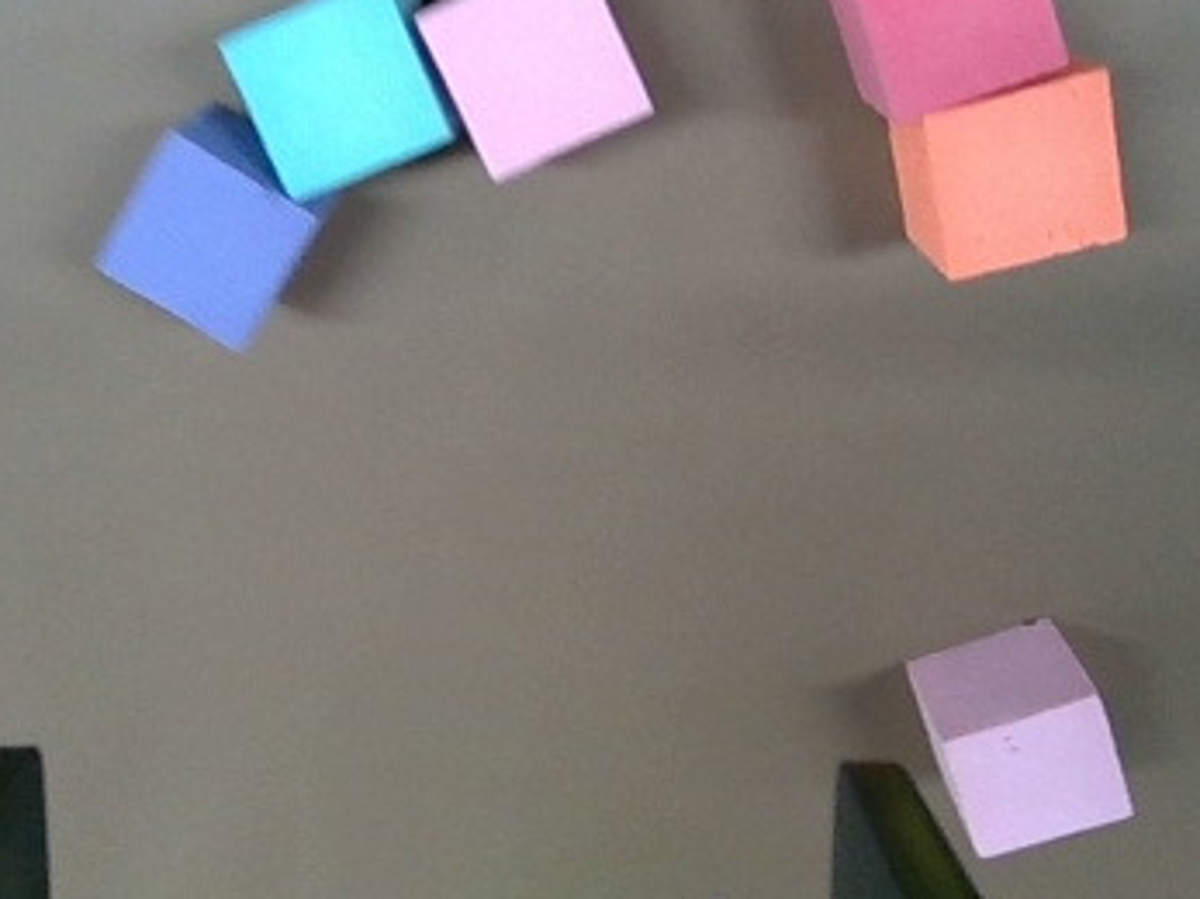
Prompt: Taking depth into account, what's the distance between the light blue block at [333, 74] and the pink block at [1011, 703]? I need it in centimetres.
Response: 35.5 centimetres

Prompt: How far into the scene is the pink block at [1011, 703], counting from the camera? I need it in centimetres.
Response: 52.7 centimetres

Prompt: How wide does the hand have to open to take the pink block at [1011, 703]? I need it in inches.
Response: 2.5 inches

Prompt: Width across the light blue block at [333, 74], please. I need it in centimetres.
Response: 6.2 centimetres

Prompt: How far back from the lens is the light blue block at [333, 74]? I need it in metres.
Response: 0.449 metres

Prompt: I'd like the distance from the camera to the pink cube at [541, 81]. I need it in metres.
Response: 0.445 metres

